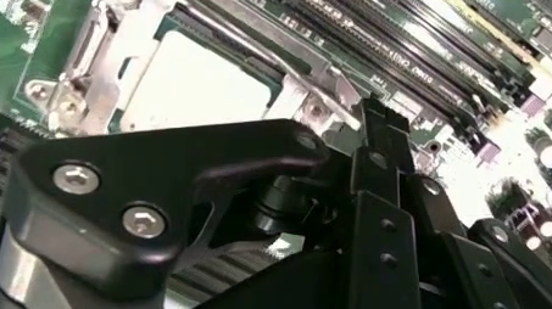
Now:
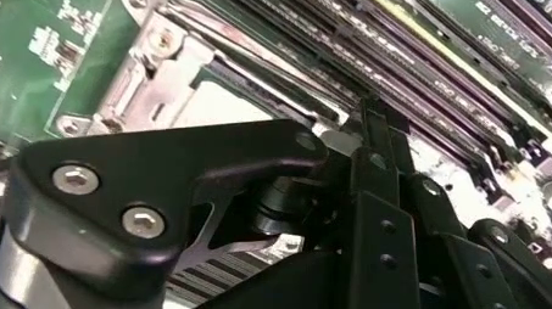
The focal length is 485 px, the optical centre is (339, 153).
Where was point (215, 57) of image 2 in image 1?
[177, 5]
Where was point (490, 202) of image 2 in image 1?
[474, 152]
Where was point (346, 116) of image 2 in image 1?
[319, 68]
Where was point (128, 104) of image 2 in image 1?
[93, 61]
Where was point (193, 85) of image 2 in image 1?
[157, 37]
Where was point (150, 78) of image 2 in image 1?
[113, 31]
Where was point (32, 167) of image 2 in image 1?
on the gripper
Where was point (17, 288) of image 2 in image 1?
on the gripper
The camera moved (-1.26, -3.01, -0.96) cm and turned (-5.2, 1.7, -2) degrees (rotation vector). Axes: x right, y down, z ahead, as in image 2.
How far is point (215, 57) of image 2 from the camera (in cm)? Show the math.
Same point in image 1: (177, 5)
Lens distortion: small
Without the rotation = (177, 5) rotated by (5.2, -1.7, 2) degrees = (161, -53)
Disparity in y = -53 - 57 = -110 px
Pixels from centre = -53 - 153 = -206 px
Depth = (focal length · move down - pixels from centre · move ahead) / disparity = (485 · (-3.01) - (-206) · (-0.96)) / (-110) = (-1459.85 - 197.76) / (-110) = -1657.61 / (-110) = 15.1 cm
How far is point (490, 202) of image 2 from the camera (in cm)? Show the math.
Same point in image 1: (474, 152)
Lens distortion: small
Without the rotation = (474, 152) rotated by (5.2, -1.7, 2) degrees = (460, 112)
Disparity in y = 112 - 202 = -90 px
Pixels from centre = 112 - 153 = -41 px
Depth = (focal length · move down - pixels from centre · move ahead) / disparity = (485 · (-3.01) - (-41) · (-0.96)) / (-90) = (-1459.85 - 39.36) / (-90) = -1499.21 / (-90) = 16.7 cm
